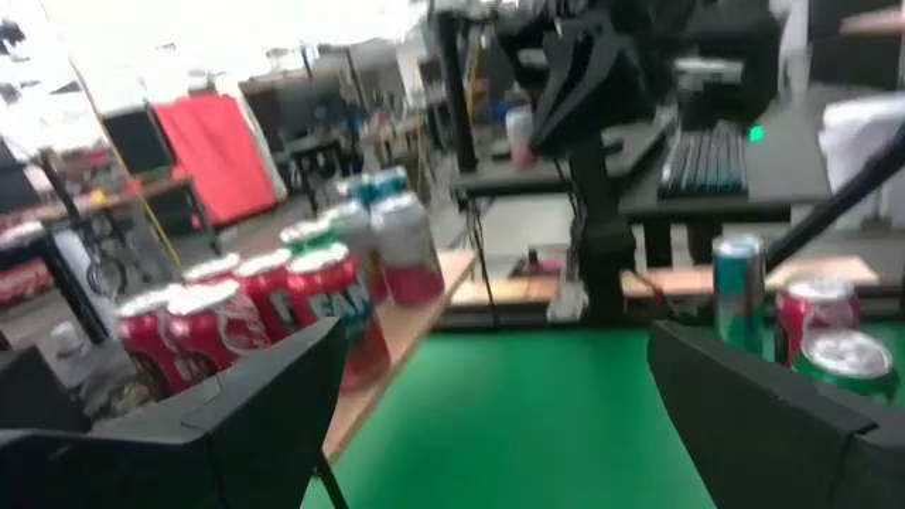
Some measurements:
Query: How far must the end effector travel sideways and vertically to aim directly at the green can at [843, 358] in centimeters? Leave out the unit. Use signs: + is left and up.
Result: -27.9, -13.1
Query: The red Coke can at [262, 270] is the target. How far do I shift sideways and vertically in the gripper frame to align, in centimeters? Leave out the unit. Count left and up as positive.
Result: 18.0, -9.0
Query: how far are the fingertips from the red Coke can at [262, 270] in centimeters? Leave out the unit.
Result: 34.0
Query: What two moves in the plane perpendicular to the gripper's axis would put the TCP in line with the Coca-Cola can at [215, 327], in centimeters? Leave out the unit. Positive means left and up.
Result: 19.3, -11.1
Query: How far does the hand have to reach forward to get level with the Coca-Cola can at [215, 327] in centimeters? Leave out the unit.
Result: 20.8
